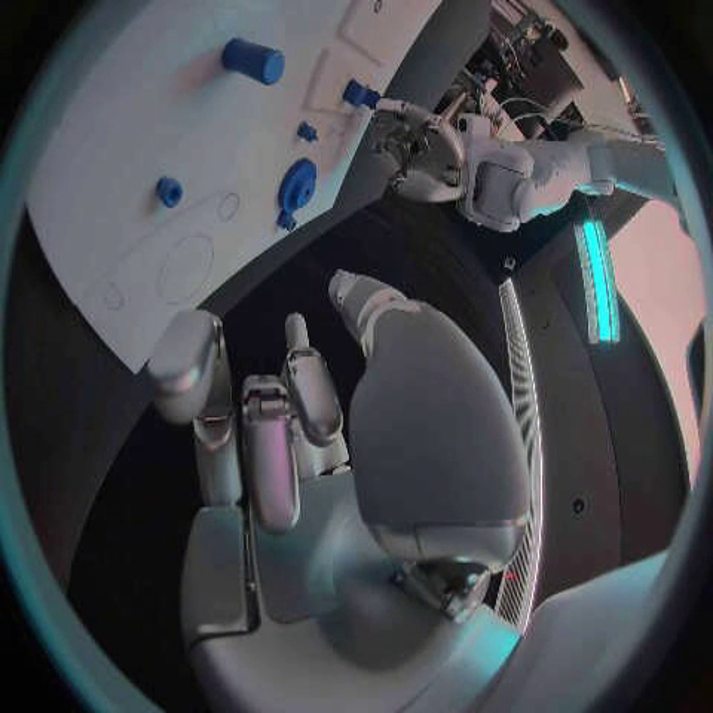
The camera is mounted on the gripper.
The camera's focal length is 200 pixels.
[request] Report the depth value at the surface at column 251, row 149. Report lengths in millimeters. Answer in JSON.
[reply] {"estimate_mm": 120}
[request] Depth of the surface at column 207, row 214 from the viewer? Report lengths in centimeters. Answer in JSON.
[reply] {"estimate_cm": 12.6}
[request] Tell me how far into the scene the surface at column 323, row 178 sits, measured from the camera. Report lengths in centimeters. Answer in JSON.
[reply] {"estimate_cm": 25.8}
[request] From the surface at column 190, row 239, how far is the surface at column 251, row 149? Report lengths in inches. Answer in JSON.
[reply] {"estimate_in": 3.1}
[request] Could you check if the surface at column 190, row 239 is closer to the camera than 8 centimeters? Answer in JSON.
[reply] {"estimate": false}
